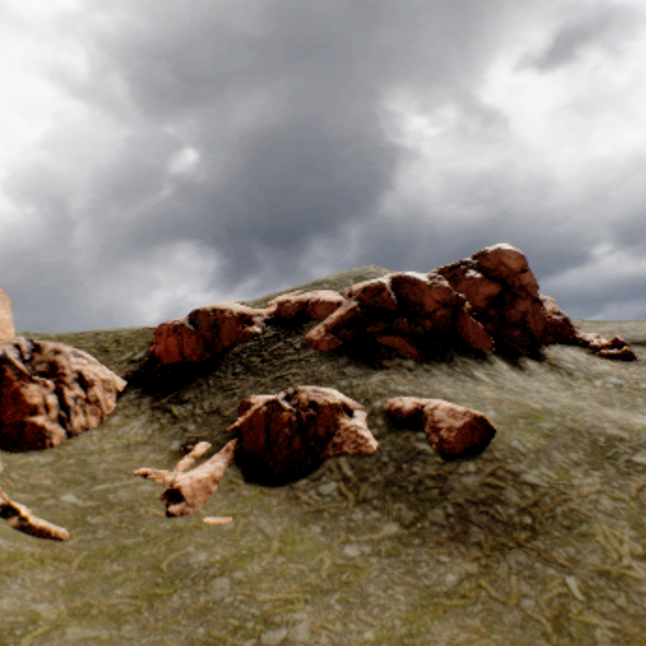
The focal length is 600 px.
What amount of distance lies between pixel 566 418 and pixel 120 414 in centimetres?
2465

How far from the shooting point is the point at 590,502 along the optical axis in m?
23.9

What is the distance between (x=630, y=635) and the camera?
18.4 meters

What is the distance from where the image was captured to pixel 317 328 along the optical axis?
3762cm

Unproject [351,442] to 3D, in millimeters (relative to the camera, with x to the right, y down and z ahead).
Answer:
(1296, 5423, 28458)

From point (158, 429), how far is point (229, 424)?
418 centimetres

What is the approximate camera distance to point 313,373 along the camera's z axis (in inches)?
1349

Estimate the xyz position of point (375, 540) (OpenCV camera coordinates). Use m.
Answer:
(1.95, 7.96, 23.35)

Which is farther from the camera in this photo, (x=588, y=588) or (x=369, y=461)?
(x=369, y=461)

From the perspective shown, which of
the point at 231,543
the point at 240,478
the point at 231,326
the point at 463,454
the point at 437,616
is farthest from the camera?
the point at 231,326

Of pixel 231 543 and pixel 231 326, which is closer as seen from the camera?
pixel 231 543

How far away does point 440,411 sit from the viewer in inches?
1121

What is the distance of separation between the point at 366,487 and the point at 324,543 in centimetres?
345

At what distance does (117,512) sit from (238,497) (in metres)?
5.01

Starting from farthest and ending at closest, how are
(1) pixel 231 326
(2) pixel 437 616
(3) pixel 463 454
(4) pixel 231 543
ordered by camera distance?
(1) pixel 231 326
(3) pixel 463 454
(4) pixel 231 543
(2) pixel 437 616

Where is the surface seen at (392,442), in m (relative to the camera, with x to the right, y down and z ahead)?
(3.14, 5.33, 27.98)

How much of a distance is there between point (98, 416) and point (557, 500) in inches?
989

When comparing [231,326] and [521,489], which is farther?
[231,326]

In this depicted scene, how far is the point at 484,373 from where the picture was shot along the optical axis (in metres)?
35.6

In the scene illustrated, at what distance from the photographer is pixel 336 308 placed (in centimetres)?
3893

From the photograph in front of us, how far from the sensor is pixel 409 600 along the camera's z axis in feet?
66.3

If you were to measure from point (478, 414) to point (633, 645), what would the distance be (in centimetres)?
1073

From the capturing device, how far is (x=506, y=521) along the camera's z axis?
2327 cm
